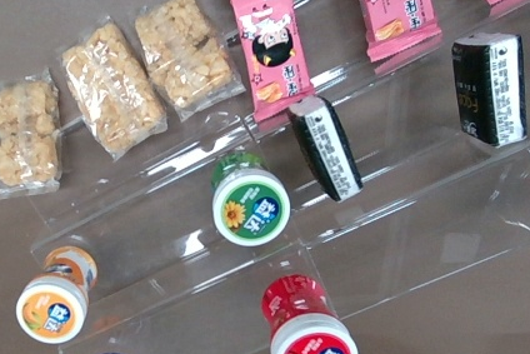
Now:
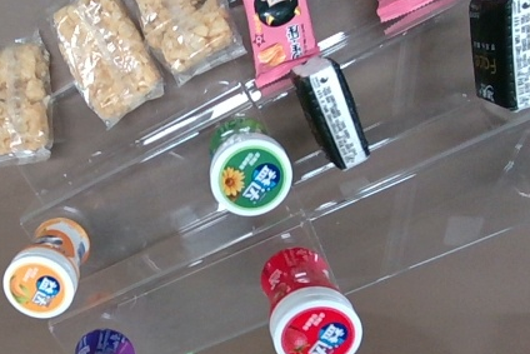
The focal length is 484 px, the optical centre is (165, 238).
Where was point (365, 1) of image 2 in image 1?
[356, 41]
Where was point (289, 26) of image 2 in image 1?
[285, 66]
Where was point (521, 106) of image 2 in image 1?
[502, 143]
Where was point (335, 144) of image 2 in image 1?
[330, 178]
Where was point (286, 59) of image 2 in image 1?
[283, 96]
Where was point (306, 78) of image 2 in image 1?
[302, 117]
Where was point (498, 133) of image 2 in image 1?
[483, 166]
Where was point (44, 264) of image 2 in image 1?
[55, 292]
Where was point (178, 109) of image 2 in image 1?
[181, 141]
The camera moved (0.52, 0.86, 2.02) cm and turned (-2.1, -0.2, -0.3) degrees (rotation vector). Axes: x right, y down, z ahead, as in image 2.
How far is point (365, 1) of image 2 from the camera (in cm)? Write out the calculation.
Match in image 1: (356, 41)
Lens distortion: small
With the camera's turn undone = (356, 41) rotated by (2.1, 0.2, 0.3) degrees = (362, 21)
Parallax in y = 21 - 1 = 20 px
Pixels from centre = 21 - 238 = -217 px
Depth = (focal length * move down - pixels from centre * move ahead) / parallax = (484 * 0.86 - (-217) * 2.02) / 20 = (416.24 - (-438.34)) / 20 = 854.58 / 20 = 42.7 cm
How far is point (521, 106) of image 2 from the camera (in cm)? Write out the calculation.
Match in image 1: (502, 143)
Lens distortion: too large to triangulate
Depth by eye ~ 32.8 cm
